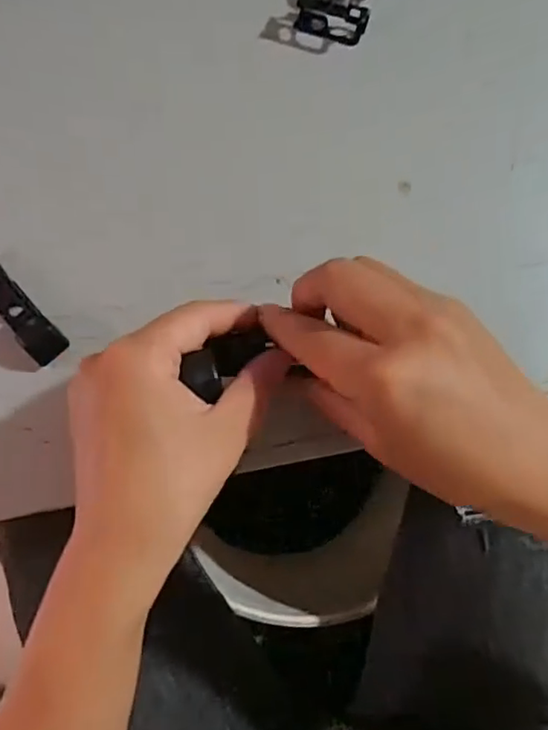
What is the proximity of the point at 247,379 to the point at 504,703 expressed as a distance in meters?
0.30

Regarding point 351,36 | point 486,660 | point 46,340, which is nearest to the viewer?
point 46,340

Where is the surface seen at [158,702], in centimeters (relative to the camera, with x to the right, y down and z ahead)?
(-7.7, 22.5, 38.7)

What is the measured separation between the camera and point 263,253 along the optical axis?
347mm

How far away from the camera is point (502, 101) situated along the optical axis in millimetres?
732

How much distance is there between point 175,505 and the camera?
21.9 centimetres

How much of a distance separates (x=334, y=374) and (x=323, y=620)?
1.090 ft

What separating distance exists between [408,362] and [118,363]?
10.6cm

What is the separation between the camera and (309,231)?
35.0 cm

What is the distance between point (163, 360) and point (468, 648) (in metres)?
0.31

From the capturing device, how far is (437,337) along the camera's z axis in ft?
0.68

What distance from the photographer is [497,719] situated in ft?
1.25

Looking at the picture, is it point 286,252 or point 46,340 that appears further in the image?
point 286,252

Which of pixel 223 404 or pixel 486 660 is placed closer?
pixel 223 404

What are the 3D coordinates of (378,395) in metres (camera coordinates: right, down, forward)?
(0.037, 0.011, 0.209)

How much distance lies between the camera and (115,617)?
21.3 cm

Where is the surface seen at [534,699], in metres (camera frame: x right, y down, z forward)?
(0.167, 0.215, 0.378)

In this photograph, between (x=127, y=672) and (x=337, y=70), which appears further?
(x=337, y=70)

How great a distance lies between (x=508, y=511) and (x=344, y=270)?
0.363 feet

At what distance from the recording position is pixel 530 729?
1.228 feet

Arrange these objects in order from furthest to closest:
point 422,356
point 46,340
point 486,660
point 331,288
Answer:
1. point 486,660
2. point 46,340
3. point 331,288
4. point 422,356

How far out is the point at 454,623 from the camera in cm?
40.2

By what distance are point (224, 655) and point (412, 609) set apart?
13.8cm
